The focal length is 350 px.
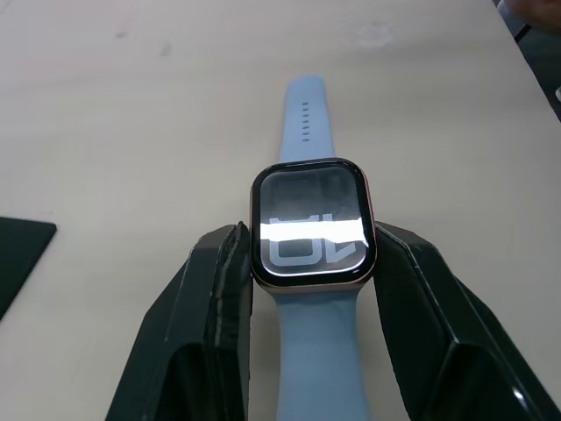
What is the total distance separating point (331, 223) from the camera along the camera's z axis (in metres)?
0.096

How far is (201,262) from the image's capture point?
0.073m

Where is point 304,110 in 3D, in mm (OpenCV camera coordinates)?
(13, -50, 174)

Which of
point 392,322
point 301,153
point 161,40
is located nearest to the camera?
point 392,322

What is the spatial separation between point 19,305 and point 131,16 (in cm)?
30.0

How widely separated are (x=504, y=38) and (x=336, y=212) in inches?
7.68

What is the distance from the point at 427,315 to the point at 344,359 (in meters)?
0.033

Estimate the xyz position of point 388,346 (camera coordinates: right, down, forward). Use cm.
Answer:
(2.6, 3.2, 8.2)

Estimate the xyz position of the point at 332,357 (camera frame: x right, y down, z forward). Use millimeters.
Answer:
(14, 37, 89)

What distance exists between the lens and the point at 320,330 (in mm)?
92

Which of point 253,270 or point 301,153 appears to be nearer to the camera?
point 253,270

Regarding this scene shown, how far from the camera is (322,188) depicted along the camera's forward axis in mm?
104

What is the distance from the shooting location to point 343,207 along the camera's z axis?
0.324ft

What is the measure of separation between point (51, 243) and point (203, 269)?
17.3 cm

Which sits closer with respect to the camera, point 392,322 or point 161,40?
point 392,322

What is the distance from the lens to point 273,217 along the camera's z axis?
0.101 m

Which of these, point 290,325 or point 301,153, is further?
point 301,153

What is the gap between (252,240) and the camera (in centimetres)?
9.8

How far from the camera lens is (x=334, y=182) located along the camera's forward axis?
0.105m

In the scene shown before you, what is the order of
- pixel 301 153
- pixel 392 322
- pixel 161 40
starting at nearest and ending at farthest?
1. pixel 392 322
2. pixel 301 153
3. pixel 161 40

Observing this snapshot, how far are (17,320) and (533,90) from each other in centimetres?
28.8

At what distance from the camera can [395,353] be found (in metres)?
0.077
